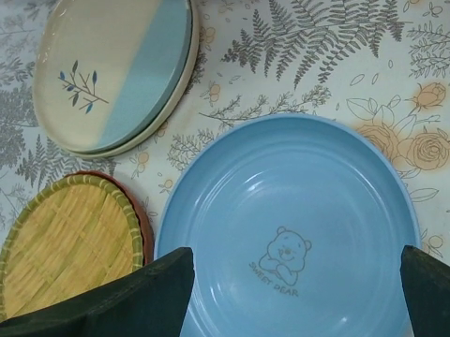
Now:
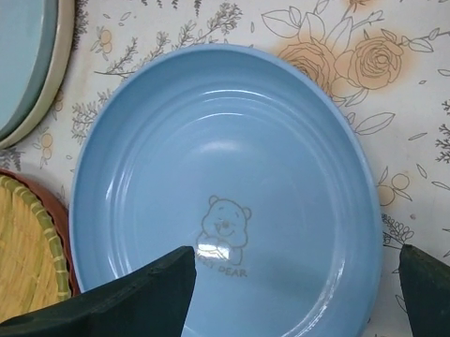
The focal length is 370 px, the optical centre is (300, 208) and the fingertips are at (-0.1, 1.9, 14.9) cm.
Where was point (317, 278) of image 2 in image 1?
[359, 306]
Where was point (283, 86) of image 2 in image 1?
[357, 154]
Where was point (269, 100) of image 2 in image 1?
[342, 162]
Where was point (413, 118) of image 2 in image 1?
out of view
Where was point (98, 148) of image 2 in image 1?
[194, 174]
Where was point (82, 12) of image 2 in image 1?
[199, 68]
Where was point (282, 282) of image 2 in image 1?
[328, 304]
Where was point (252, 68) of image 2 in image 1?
[333, 136]
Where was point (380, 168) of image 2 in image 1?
[421, 229]
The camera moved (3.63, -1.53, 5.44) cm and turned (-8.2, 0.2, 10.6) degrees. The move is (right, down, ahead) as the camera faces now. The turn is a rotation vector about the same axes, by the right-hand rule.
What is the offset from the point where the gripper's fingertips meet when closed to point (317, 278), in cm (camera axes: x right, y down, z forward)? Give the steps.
Same point in image 1: (359, 306)
Lens distortion: small
Corrected for the turn = (359, 306) rotated by (8.2, -0.2, -10.6) degrees = (368, 239)
Parallax in x = 368 - 317 = 51 px
Pixels from centre = 368 - 300 = 68 px
Depth = (focal length * move right - pixels from centre * move ahead) / parallax = (370 * 3.63 - 68 * 5.44) / 51 = (1343.1 - 369.92) / 51 = 973.18 / 51 = 19.1 cm
Right of the camera = (x - centre x) * depth / focal length = (317 - 300) * 19.1 / 370 = 0.9 cm
Down from the camera = (y - centre y) * depth / focal length = (278 - 208) * 19.1 / 370 = 3.6 cm
From the fingertips = (right, down, depth) - fingertips = (0.9, 3.6, 19.1) - (-0.1, 1.9, 14.9) = (1.0, 1.7, 4.2) cm
Between the fingers? no
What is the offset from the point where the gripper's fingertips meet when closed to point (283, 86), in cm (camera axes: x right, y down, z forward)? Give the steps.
Same point in image 1: (357, 154)
Lens distortion: small
Corrected for the turn = (357, 154) rotated by (8.2, -0.2, -10.6) degrees = (341, 89)
Parallax in x = 341 - 283 = 58 px
Pixels from centre = 341 - 300 = 41 px
Depth = (focal length * move right - pixels from centre * move ahead) / parallax = (370 * 3.63 - 41 * 5.44) / 58 = (1343.1 - 223.04) / 58 = 1120.06 / 58 = 19.3 cm
Right of the camera = (x - centre x) * depth / focal length = (283 - 300) * 19.3 / 370 = -0.9 cm
Down from the camera = (y - centre y) * depth / focal length = (86 - 208) * 19.3 / 370 = -6.4 cm
From the fingertips = (right, down, depth) - fingertips = (-0.9, -6.4, 19.3) - (-0.1, 1.9, 14.9) = (-0.8, -8.3, 4.4) cm
Between the fingers? no
